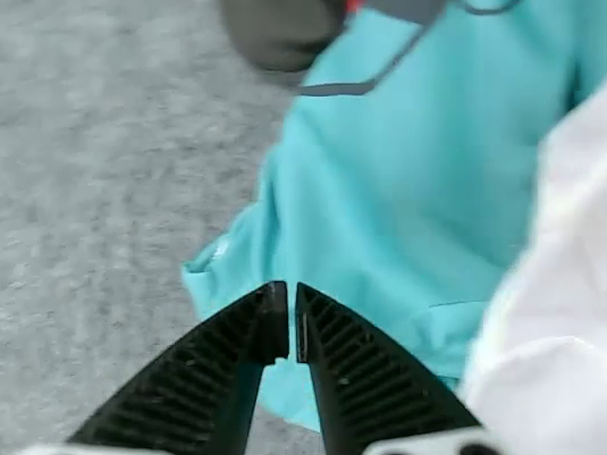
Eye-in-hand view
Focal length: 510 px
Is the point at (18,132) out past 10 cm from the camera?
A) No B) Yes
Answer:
B
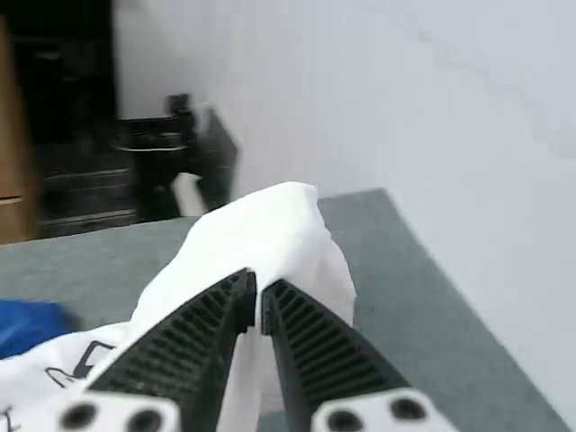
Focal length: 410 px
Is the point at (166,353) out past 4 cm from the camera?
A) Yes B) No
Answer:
A
